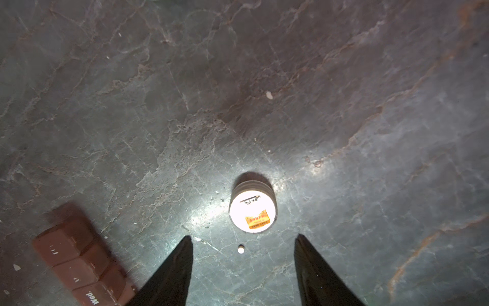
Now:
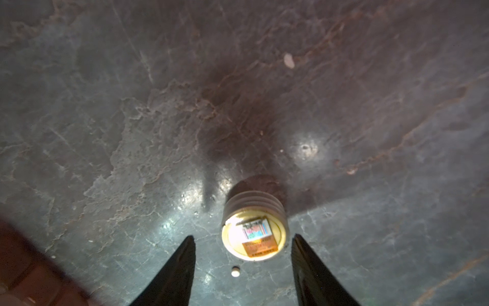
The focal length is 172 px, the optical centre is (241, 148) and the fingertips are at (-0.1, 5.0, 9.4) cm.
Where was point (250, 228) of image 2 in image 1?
[250, 204]
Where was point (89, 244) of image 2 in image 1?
[133, 226]
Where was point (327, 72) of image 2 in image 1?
[293, 100]
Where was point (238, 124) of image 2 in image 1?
[240, 134]
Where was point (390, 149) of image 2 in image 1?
[342, 148]
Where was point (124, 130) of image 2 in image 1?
[168, 140]
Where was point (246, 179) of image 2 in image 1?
[247, 172]
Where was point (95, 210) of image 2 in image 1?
[142, 198]
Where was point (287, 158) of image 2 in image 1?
[273, 156]
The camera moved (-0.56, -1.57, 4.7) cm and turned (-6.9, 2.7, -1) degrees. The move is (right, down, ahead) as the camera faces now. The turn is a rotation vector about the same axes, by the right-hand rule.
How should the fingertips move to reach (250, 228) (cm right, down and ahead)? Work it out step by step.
Same point in image 1: (250, 204)
Lens distortion: small
Without the rotation = (250, 204) rotated by (6.9, -2.7, 1) degrees = (241, 182)
Parallax in y = 182 - 228 = -46 px
Pixels from centre = 182 - 148 = 34 px
Depth = (focal length * move down - pixels from centre * move ahead) / parallax = (172 * (-1.57) - 34 * 4.7) / (-46) = (-270.04 - 159.8) / (-46) = -429.84 / (-46) = 9.3 cm
Right of the camera ≈ 0.5 cm
Down from the camera ≈ 4.1 cm
Offset = (right, down, depth) - fingertips = (0.5, 4.1, 9.3) - (-0.1, 5.0, 9.4) = (0.6, -0.9, -0.1) cm
Between the fingers? yes
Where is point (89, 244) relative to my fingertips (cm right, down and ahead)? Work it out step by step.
Same point in image 1: (133, 226)
Lens distortion: small
Without the rotation = (133, 226) rotated by (6.9, -2.7, 1) degrees = (125, 202)
Parallax in y = 202 - 244 = -42 px
Pixels from centre = 202 - 148 = 54 px
Depth = (focal length * move down - pixels from centre * move ahead) / parallax = (172 * (-1.57) - 54 * 4.7) / (-42) = (-270.04 - 253.8) / (-42) = -523.84 / (-42) = 12.5 cm
Right of the camera ≈ -11.1 cm
Down from the camera ≈ 6.5 cm
Offset = (right, down, depth) - fingertips = (-11.1, 6.5, 12.5) - (-0.1, 5.0, 9.4) = (-11.0, 1.5, 3.1) cm
Between the fingers? no
